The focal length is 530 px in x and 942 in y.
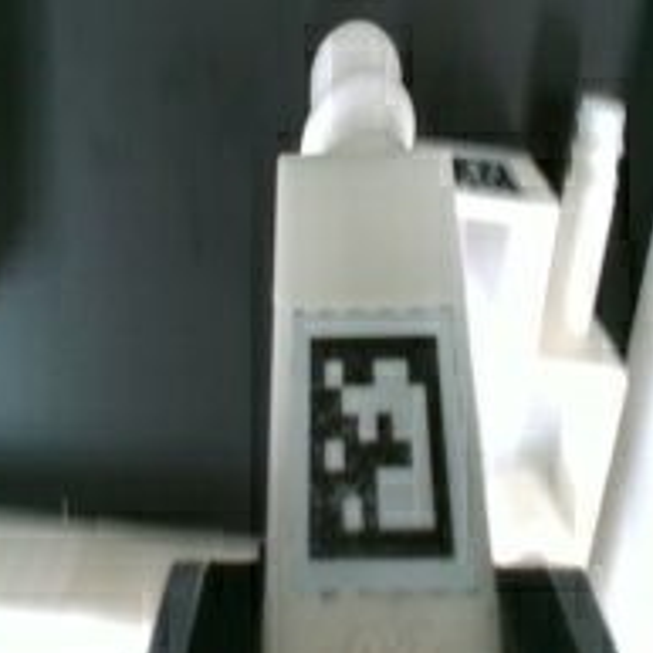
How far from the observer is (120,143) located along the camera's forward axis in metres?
0.181

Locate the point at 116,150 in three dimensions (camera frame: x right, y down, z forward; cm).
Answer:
(-7.1, -3.3, 18.2)

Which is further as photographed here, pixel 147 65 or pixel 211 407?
pixel 211 407

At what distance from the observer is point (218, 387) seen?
0.206 metres

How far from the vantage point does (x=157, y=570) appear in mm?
211

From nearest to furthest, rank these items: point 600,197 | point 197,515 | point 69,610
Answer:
point 600,197
point 69,610
point 197,515

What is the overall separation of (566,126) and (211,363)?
5.31 inches

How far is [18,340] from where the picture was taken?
0.201 metres

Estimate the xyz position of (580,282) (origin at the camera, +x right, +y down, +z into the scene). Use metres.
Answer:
(0.084, -0.008, 0.176)

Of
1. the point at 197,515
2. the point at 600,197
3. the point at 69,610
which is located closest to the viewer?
the point at 600,197

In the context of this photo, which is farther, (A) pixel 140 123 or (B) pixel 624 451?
(B) pixel 624 451

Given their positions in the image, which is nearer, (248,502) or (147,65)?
(147,65)

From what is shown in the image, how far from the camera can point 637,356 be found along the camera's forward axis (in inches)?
7.67

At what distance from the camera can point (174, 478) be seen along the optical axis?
8.54 inches

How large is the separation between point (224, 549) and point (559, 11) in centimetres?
16.7

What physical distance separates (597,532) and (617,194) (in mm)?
79

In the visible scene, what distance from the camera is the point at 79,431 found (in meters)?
0.211

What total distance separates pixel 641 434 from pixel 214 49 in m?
0.167

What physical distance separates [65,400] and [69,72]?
0.072 m

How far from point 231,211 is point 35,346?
3.17 inches

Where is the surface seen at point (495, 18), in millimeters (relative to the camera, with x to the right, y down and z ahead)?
(54, -56, 170)

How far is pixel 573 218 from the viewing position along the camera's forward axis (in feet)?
0.571

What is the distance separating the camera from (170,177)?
0.184 m
